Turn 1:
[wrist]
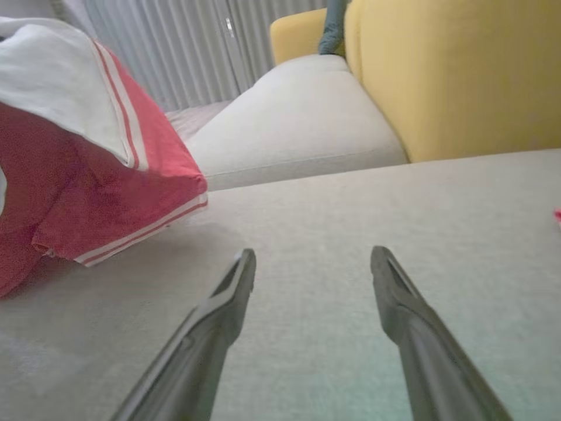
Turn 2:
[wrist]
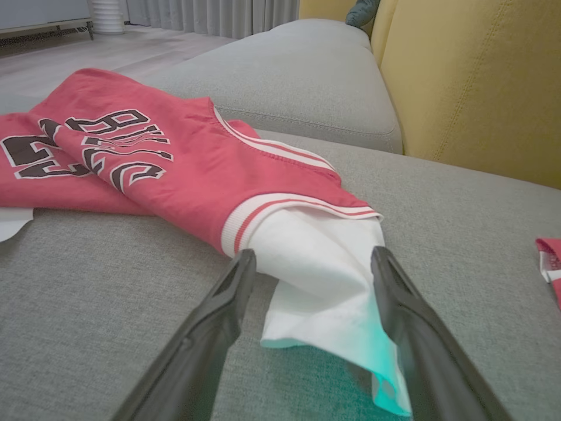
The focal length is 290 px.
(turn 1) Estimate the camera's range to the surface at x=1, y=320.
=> Approximately 259 mm.
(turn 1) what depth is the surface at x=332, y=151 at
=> The surface at x=332, y=151 sits about 560 mm away.
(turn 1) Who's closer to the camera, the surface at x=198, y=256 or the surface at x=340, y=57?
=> It looks like the surface at x=198, y=256 is nearer.
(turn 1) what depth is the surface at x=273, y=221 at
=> 292 mm.
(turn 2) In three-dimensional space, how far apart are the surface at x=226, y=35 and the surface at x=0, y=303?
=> I get 3902 mm.
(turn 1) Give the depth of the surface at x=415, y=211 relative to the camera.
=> Roughly 254 mm.
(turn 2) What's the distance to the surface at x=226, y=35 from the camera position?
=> 3460 mm.
